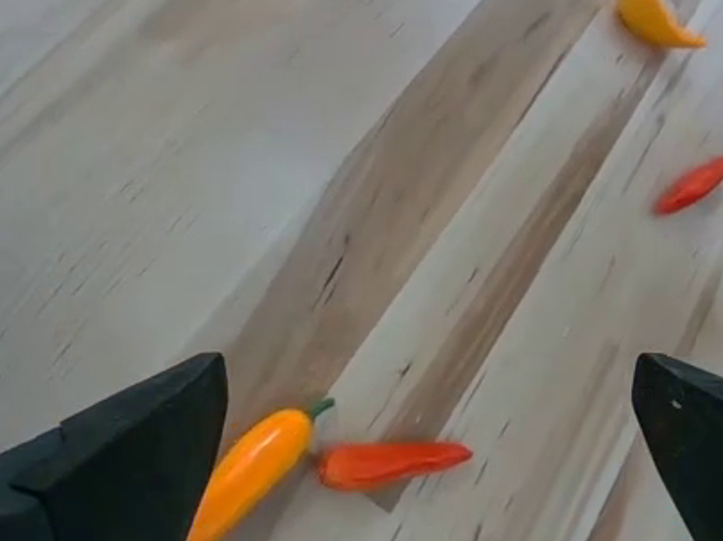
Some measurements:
[INFO] proximity winner point (564, 253) vs point (714, 151): Point (564, 253).
[INFO] proximity winner point (478, 70) vs point (280, 36): Point (280, 36).
[INFO] proximity winner point (513, 72) vs point (374, 85): Point (374, 85).
[INFO] estimated depth of point (214, 92): 17.6 cm.
